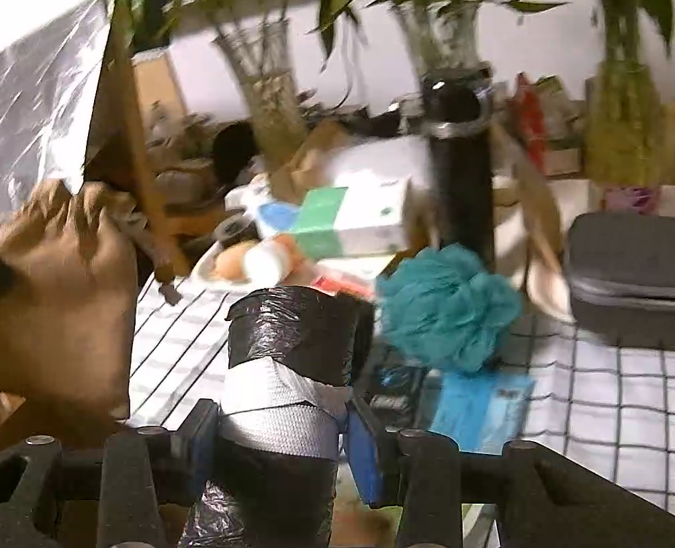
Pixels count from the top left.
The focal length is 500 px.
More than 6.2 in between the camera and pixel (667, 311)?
yes
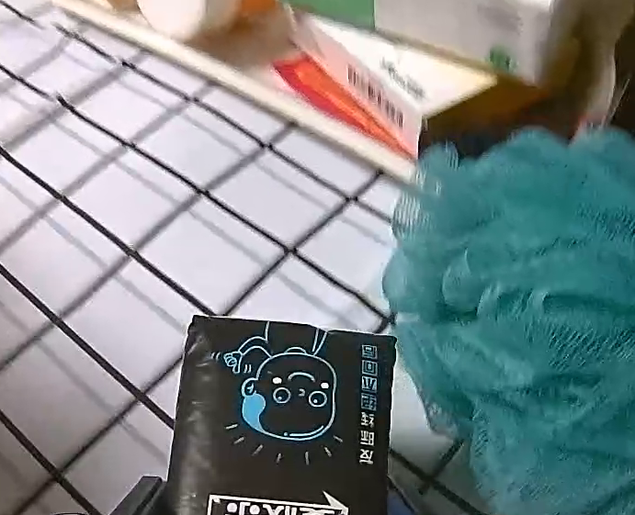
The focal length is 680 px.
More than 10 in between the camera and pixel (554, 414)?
no
